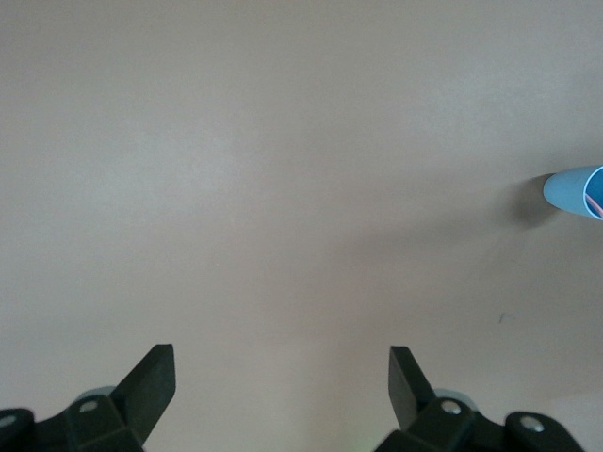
Judging by depth only, is the surface at (195, 24) nearer to the viewer than the surface at (548, 420)? Write 1 for yes and 0 for no.
Answer:
0
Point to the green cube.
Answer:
I'd need a view that shows the green cube, and this one doesn't.
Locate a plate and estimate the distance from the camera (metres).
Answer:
I don't see a plate.
At which pixel can you see a blue cup, and how far away, in metres?
Answer:
(575, 192), 0.513 metres
